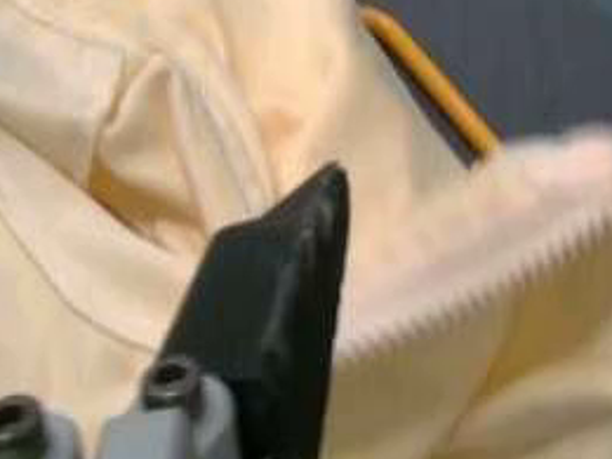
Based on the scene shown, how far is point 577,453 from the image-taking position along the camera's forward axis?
209mm

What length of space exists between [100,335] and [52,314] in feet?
0.050

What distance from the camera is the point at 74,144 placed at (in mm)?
272

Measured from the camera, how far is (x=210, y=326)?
0.100m

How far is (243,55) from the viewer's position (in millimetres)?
360

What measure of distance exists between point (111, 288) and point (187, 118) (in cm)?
5.4

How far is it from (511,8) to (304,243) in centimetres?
45.6

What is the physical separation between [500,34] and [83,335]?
0.346 m

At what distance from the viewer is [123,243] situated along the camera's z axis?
259mm

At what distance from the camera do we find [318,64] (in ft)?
1.143

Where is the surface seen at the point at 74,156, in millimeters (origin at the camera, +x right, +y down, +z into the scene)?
(-75, -18, 272)

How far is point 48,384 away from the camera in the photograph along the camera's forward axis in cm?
23.0

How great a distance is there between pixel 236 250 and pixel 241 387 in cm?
2.5

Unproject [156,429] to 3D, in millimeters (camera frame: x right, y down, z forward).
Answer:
(-15, 15, 82)

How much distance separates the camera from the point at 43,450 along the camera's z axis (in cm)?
8.8

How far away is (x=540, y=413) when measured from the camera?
20.8 cm

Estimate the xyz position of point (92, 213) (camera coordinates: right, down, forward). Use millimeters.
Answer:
(-67, -4, 265)

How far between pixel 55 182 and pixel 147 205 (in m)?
0.029
